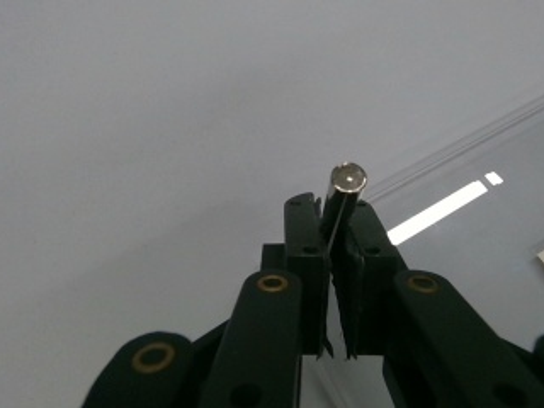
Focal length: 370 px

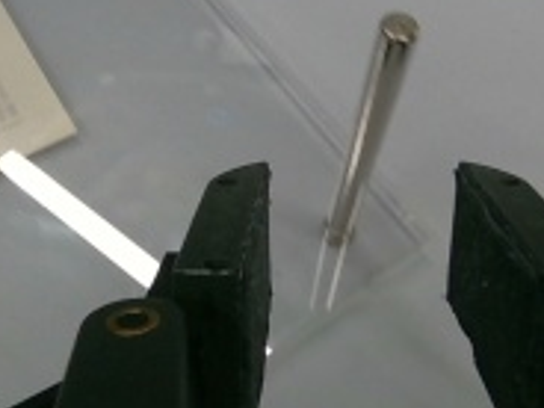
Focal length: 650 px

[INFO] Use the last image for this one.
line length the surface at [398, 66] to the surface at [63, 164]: 9.2 centimeters
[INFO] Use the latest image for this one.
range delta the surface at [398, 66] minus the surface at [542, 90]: -7.6 centimeters
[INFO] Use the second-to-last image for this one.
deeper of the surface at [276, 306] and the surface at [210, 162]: the surface at [210, 162]
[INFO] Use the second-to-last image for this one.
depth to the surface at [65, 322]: 12.4 centimeters
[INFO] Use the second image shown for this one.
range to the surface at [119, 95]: 16.7 centimeters
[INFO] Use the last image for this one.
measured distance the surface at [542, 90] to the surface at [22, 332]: 14.5 centimeters
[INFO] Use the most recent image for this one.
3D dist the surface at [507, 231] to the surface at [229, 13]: 12.4 centimeters
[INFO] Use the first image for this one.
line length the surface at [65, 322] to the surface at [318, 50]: 15.1 centimeters
